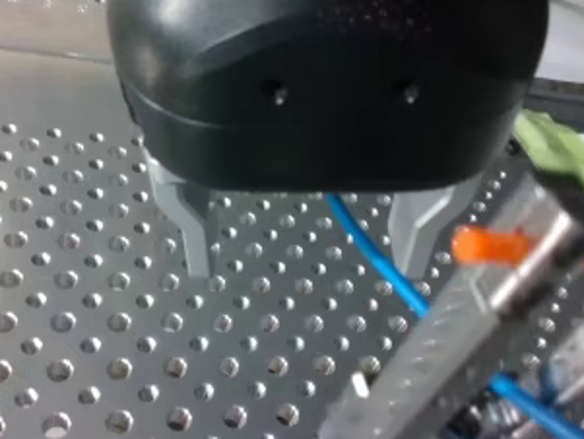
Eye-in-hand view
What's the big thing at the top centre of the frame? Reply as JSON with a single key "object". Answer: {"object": "black gripper body"}
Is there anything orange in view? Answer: Yes, there is.
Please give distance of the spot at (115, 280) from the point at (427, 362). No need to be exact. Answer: ~19 centimetres
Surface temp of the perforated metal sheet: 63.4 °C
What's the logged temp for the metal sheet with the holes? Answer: 63.4 °C
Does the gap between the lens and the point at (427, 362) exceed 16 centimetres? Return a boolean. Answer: false
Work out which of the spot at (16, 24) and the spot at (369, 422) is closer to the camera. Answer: the spot at (369, 422)
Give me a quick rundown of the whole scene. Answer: A dark gripper housing with two grey fingers hangs over a metal surface full of round holes. A blue cable or tube runs from behind the gripper down to the lower right, passing under a blurry metal bar with an orange piece near it. There's also something light green at the right edge.
